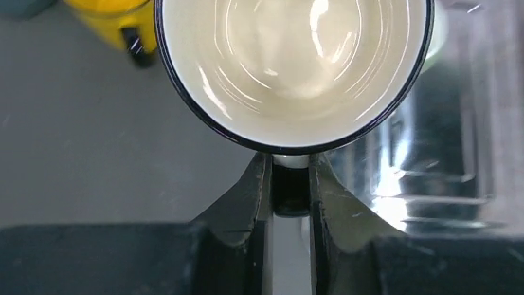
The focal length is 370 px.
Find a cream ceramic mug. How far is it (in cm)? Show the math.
Position in the image: (293, 59)
Edge pixels: (155, 26), (431, 26)
Apparent size = 431 - 155 = 276 px
Real size ≈ 8.6 cm
Depth = focal length * real size / apparent size = 370 * 8.6 / 276 = 11.5 cm
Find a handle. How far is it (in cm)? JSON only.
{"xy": [141, 59], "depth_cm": 34.5}
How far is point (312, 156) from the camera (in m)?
0.134
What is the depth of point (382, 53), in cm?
12.3
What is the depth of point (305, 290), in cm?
33.8
